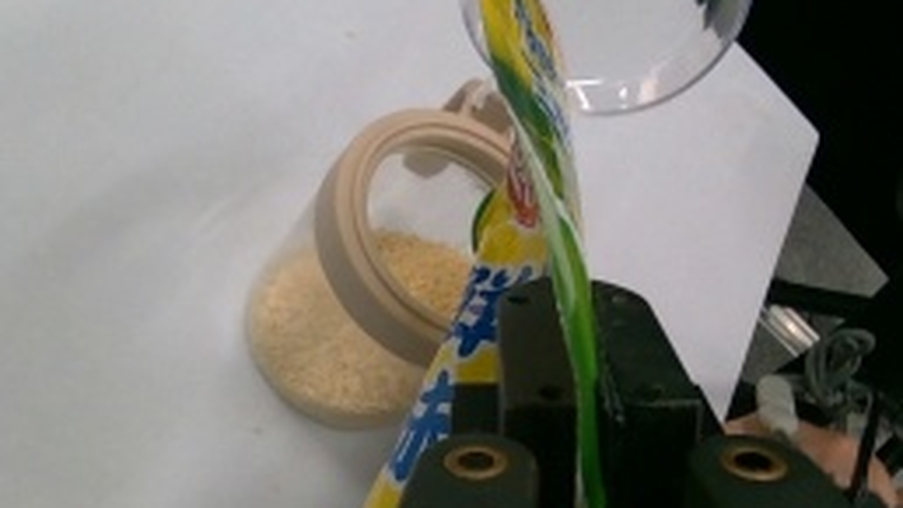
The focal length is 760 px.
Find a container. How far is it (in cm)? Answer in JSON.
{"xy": [358, 289], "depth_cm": 20.2}
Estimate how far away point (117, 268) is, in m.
0.26
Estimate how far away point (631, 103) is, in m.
0.23
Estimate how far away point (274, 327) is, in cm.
27.3
